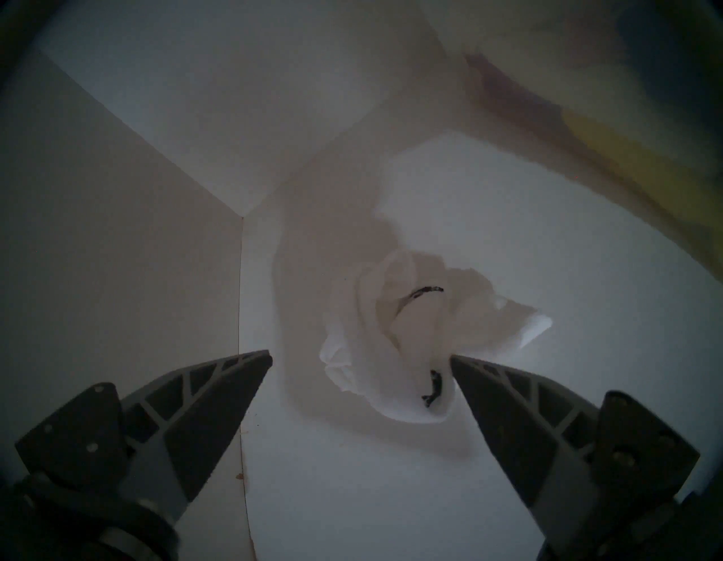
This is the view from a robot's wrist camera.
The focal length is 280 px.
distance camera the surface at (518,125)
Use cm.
22.4 centimetres
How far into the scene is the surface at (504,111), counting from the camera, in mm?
234 millimetres
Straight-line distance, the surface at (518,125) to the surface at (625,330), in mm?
195 millimetres
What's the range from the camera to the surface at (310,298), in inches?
10.6 inches
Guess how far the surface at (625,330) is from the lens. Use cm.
11.9 centimetres
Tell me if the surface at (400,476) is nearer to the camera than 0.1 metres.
nope
